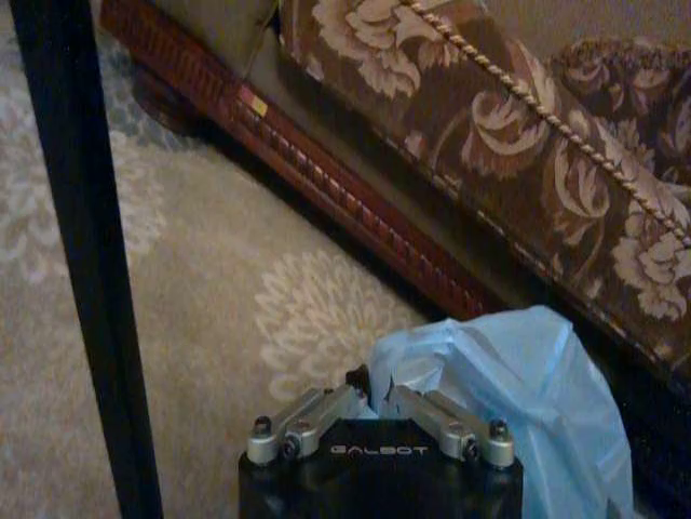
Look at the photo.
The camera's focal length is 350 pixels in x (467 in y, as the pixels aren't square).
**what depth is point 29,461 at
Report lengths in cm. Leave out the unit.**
31.2

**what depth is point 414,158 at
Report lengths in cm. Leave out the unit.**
61.4

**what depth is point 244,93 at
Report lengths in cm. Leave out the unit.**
67.5

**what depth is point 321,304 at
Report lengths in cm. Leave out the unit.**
68.6

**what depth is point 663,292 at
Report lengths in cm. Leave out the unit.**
64.5

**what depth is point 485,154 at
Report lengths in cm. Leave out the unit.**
59.1

